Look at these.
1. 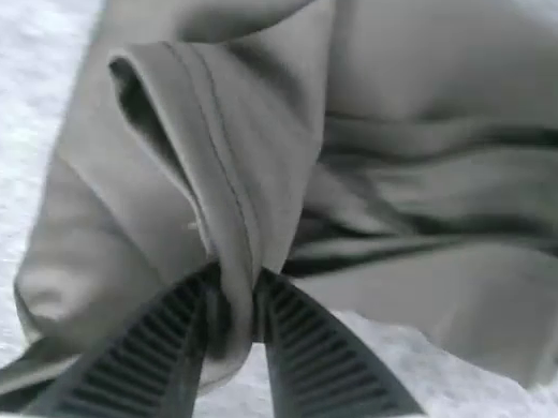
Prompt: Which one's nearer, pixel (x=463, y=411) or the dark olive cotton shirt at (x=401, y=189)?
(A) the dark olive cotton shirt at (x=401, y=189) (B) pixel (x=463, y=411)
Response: (A) the dark olive cotton shirt at (x=401, y=189)

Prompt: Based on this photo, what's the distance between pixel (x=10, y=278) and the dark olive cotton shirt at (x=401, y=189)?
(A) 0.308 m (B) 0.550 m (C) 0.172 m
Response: (C) 0.172 m

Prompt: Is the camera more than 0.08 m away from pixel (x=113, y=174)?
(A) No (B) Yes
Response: (B) Yes

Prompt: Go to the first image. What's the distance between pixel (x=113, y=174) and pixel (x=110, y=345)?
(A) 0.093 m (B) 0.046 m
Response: (A) 0.093 m

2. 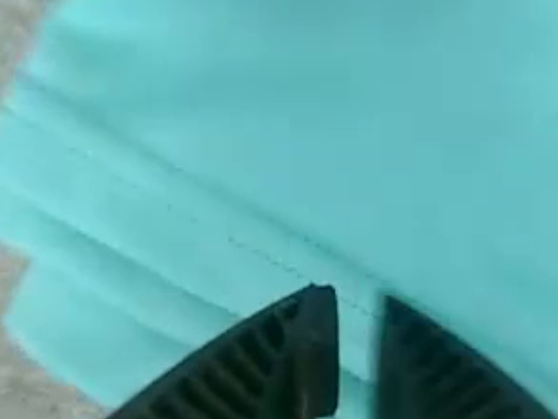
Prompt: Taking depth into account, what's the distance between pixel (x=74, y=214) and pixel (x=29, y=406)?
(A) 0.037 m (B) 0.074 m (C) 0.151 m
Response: (B) 0.074 m

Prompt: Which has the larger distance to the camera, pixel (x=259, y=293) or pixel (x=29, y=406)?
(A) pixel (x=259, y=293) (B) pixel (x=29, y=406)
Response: (B) pixel (x=29, y=406)

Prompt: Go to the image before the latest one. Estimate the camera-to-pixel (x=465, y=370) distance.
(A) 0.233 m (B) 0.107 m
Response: (A) 0.233 m

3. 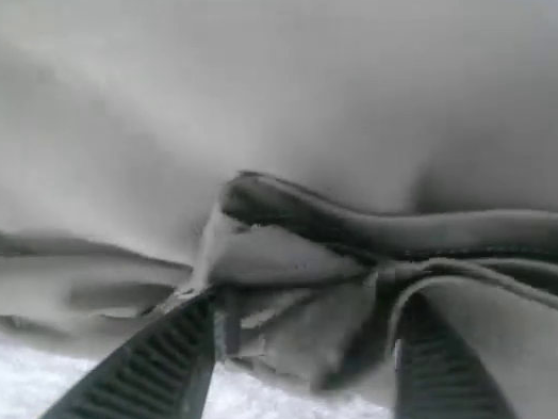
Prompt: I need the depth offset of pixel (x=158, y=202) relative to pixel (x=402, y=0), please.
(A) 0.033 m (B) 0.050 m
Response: (A) 0.033 m

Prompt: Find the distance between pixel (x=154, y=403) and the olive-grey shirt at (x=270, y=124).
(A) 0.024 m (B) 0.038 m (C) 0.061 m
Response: (C) 0.061 m

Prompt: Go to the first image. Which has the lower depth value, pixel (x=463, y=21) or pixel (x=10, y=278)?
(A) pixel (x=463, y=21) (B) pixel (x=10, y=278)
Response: (A) pixel (x=463, y=21)

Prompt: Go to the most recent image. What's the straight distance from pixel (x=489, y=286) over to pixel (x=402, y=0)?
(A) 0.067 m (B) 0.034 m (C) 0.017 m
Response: (A) 0.067 m

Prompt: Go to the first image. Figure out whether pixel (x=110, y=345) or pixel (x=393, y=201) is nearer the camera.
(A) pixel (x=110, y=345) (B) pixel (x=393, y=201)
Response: (A) pixel (x=110, y=345)

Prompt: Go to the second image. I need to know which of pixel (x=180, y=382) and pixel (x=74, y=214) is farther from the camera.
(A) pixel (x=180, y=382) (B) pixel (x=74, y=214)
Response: (B) pixel (x=74, y=214)

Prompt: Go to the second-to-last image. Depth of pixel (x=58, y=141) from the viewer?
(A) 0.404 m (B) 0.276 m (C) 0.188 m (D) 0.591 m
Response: (C) 0.188 m

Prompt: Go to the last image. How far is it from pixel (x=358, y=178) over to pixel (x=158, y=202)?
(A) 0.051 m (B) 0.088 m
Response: (A) 0.051 m

